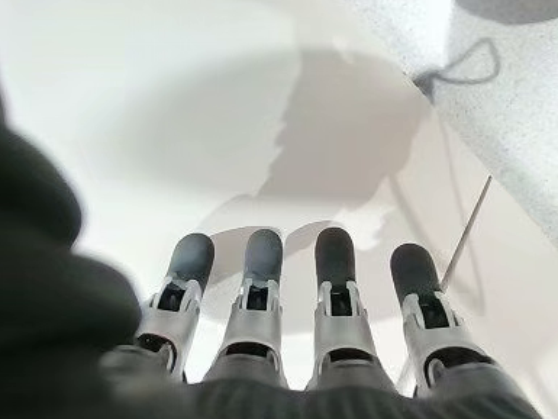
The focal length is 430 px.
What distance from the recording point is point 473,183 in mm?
375

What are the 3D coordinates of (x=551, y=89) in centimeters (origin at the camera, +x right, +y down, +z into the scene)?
(28.4, -12.4, 46.4)

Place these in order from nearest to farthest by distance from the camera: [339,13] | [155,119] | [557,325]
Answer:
[155,119] < [557,325] < [339,13]

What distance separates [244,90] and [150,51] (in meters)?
0.051

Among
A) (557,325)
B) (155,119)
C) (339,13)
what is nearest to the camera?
(155,119)

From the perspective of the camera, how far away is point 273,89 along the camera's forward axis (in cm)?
25.3

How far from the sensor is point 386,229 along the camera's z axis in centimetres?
23.6

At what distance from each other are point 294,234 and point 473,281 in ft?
0.463

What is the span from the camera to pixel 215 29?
9.90 inches

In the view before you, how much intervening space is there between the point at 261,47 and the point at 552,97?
352mm

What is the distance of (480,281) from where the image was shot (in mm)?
270

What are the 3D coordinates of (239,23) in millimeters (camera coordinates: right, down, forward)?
(-24, -113, 276)

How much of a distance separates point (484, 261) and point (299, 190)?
16.2cm

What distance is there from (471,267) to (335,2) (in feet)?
0.955

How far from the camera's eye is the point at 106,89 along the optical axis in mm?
169

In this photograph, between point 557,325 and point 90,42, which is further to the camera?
point 557,325

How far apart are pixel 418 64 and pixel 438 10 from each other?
0.186 ft

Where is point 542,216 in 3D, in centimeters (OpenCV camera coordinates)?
(29.9, 0.9, 49.2)

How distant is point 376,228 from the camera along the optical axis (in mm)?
231

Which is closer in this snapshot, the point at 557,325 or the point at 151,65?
the point at 151,65

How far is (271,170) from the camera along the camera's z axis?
0.670 ft

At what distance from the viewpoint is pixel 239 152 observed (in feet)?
0.648

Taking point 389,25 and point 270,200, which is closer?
point 270,200
